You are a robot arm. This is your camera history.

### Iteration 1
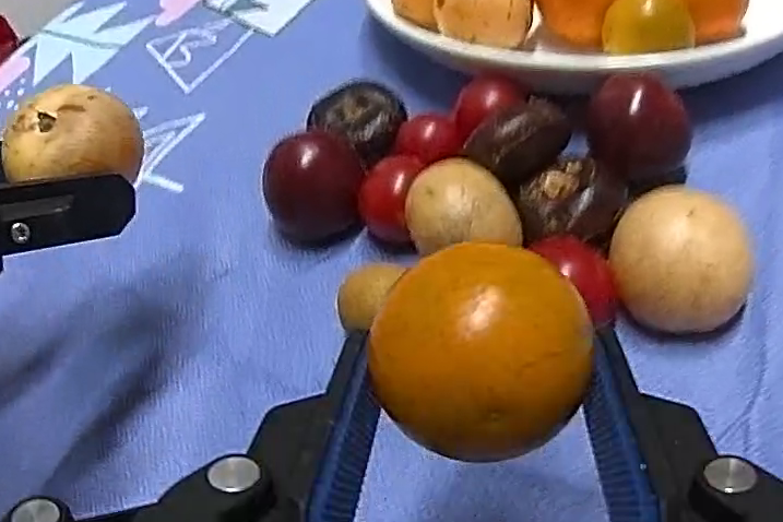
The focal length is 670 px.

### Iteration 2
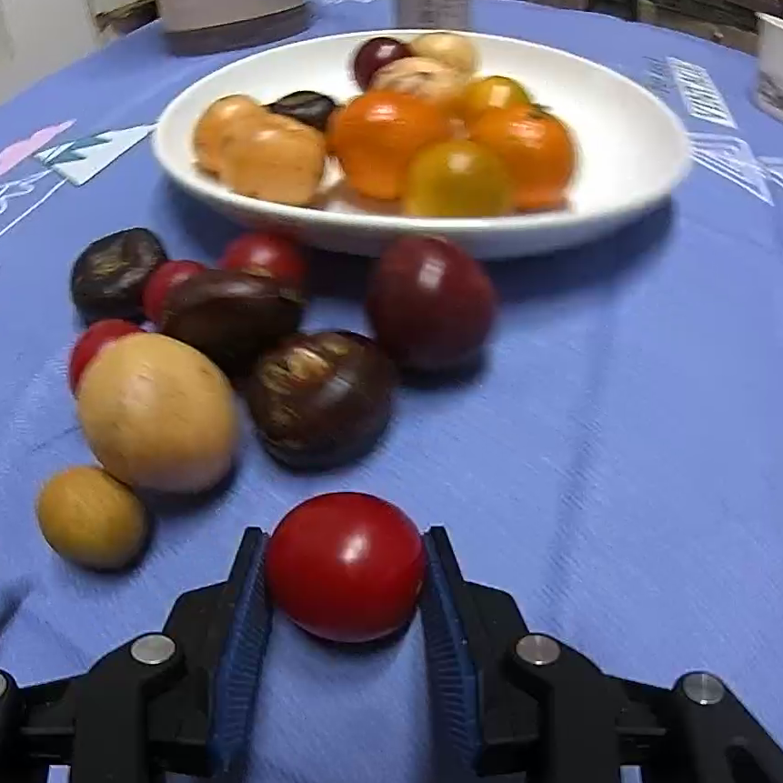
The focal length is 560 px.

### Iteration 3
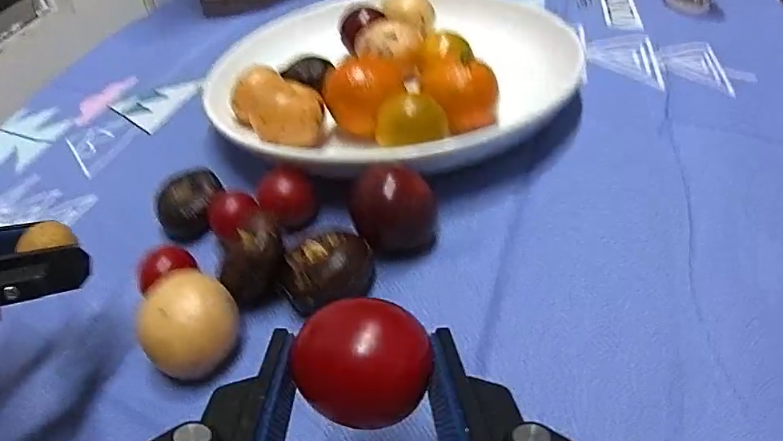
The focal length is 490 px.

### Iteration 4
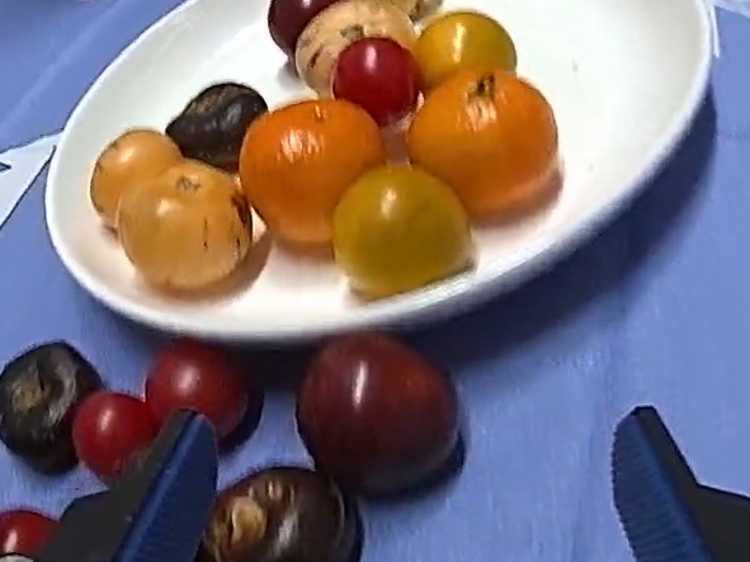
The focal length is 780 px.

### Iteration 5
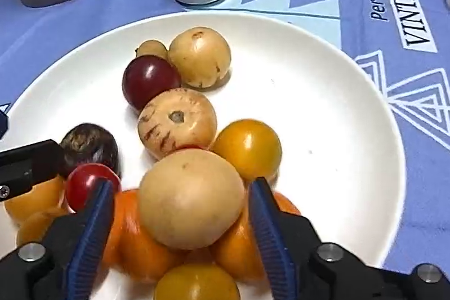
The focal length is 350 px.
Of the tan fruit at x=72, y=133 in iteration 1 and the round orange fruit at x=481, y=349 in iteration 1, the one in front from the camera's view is the round orange fruit.
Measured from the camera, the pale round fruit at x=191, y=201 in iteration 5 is 12.4 cm away.
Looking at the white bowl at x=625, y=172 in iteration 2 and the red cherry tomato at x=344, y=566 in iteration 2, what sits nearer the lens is the red cherry tomato.
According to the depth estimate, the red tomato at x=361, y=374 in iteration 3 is 10.0 cm from the camera.
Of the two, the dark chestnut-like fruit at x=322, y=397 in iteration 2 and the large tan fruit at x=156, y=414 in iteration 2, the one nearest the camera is the large tan fruit.
